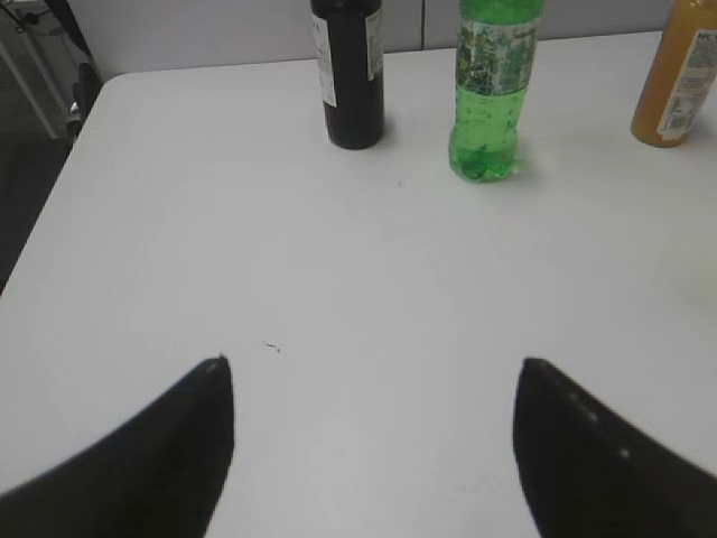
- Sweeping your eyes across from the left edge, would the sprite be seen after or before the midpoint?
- after
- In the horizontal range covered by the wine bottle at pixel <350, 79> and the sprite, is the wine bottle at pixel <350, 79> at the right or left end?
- left
